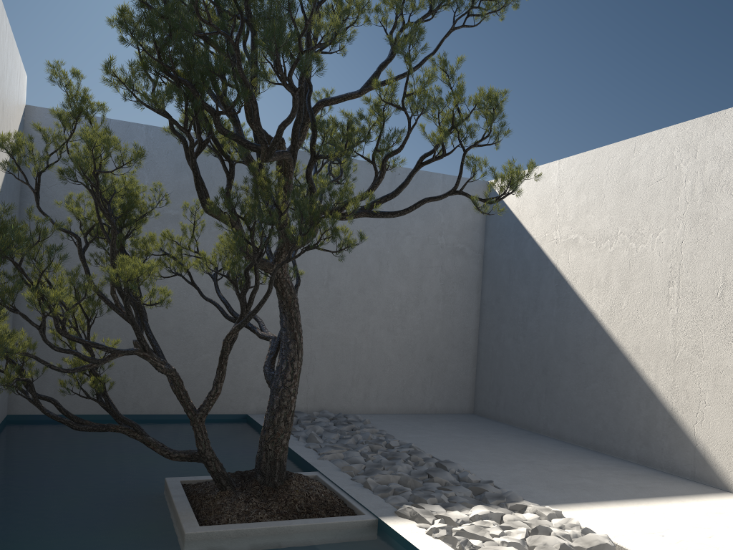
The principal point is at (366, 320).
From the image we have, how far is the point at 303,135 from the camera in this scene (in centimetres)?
329

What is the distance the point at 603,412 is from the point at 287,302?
3.35 meters

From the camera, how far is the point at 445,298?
7.31m

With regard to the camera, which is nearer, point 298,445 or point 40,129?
point 40,129

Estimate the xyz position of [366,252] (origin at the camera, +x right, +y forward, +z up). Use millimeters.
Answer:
(-4, 6909, 747)

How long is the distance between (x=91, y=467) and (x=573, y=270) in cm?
447

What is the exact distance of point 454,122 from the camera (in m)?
2.97

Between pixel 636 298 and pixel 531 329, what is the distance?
1.41 metres

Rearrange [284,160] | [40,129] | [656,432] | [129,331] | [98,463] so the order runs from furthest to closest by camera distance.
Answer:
[129,331] → [656,432] → [98,463] → [40,129] → [284,160]

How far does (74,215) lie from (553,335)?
455 cm

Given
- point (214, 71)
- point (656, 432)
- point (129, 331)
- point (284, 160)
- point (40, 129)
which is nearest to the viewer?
point (214, 71)

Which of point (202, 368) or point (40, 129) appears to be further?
point (202, 368)

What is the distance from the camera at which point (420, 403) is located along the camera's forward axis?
723cm

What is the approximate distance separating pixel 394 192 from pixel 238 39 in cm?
101

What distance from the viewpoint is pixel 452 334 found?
290 inches

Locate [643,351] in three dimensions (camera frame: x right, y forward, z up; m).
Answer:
(2.29, 5.22, -0.25)

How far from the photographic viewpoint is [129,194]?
12.2ft

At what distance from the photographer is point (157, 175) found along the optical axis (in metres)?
6.05

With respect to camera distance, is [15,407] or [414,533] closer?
[414,533]

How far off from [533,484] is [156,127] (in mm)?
4641

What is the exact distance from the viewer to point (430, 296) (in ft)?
23.7

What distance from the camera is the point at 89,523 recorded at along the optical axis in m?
3.17

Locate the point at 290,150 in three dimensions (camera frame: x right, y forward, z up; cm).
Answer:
(-37, 306, 83)
